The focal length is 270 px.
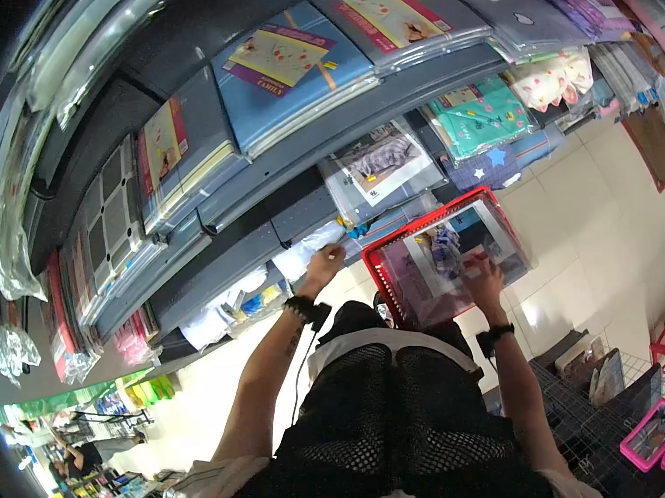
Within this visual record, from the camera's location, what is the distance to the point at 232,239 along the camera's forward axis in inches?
30.52

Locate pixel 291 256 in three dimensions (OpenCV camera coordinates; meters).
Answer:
(-0.160, 0.030, 1.044)

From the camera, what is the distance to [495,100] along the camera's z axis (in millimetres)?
570

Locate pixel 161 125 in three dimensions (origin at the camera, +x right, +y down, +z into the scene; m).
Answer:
(-0.370, -0.255, 0.437)

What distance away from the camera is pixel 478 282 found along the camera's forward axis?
594 mm

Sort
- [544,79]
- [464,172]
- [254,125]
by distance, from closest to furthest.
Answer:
[254,125]
[544,79]
[464,172]

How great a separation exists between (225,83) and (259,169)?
19.3cm

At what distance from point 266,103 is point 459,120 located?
1.625 ft

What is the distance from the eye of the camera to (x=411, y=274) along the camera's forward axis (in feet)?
2.435

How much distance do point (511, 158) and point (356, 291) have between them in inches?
41.73

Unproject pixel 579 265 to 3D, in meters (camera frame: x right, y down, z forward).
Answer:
(1.670, 0.114, 1.249)

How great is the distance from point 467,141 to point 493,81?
25.4 cm

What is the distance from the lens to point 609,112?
92.5cm

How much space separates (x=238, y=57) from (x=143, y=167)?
29.0cm

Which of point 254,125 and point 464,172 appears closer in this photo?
point 254,125

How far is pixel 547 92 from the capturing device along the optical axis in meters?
0.509

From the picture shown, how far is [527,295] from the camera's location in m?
1.281

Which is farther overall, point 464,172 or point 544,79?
point 464,172

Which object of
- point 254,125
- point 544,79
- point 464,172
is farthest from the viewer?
point 464,172

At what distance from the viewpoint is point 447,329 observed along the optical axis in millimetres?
801

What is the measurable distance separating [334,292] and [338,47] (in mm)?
1275

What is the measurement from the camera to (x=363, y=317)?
38.71 inches
